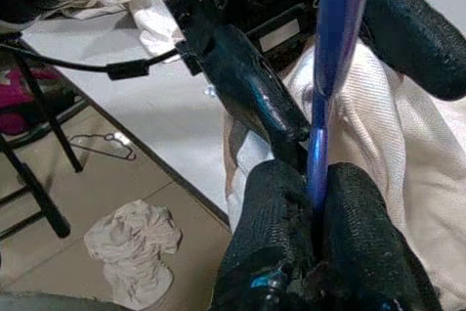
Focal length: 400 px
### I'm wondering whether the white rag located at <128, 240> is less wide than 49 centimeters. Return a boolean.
True

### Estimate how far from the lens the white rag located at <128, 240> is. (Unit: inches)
44

